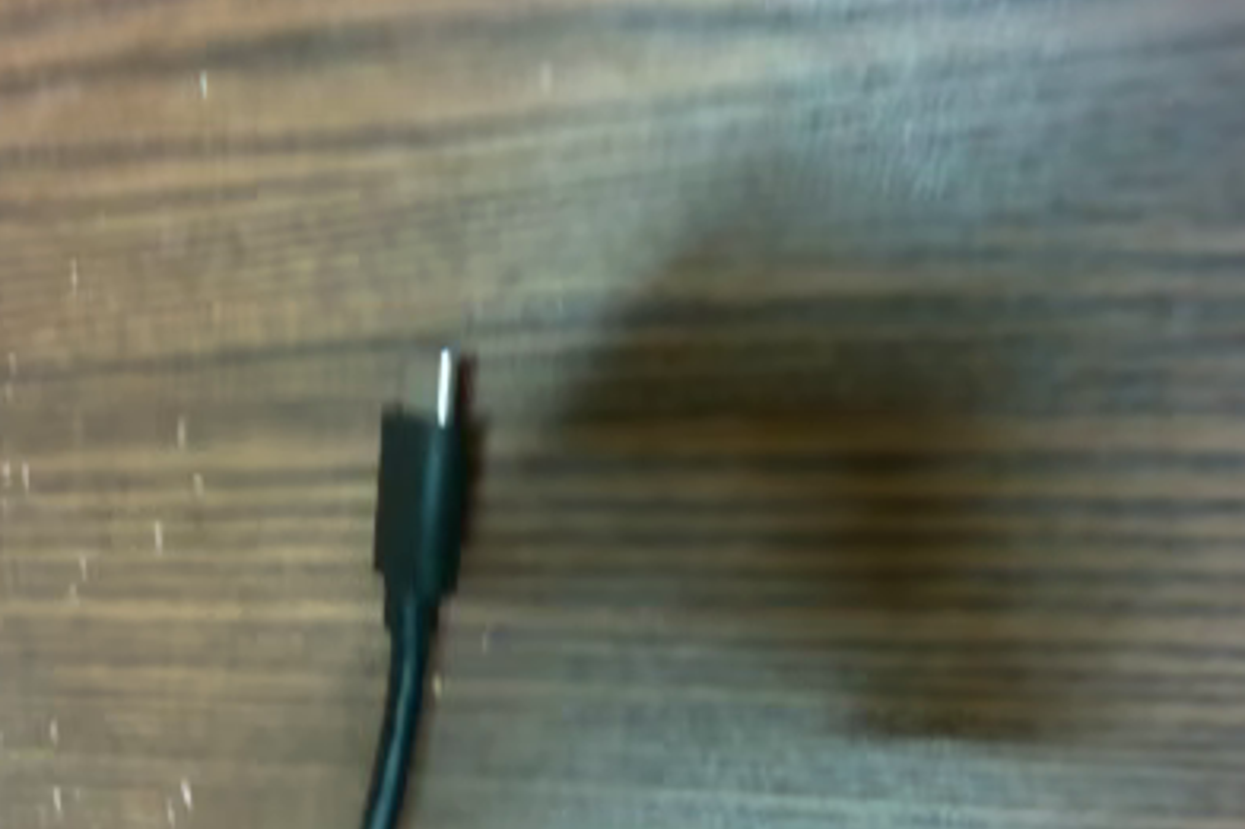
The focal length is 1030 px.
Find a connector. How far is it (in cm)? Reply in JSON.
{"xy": [423, 439], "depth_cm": 11.9}
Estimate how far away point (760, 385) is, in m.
0.113
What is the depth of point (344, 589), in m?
0.131
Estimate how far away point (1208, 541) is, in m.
0.107
